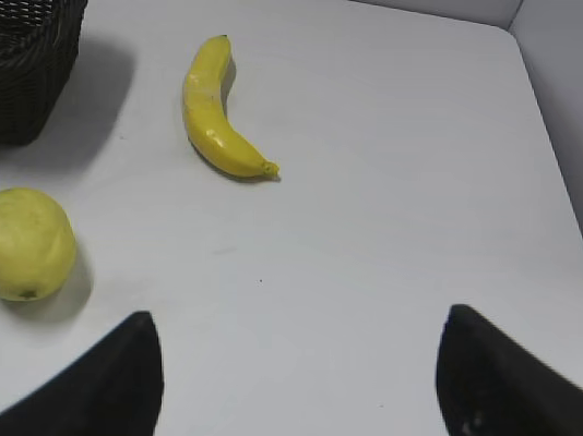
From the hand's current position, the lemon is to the left.
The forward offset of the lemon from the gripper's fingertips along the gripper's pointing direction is 20.8 centimeters.
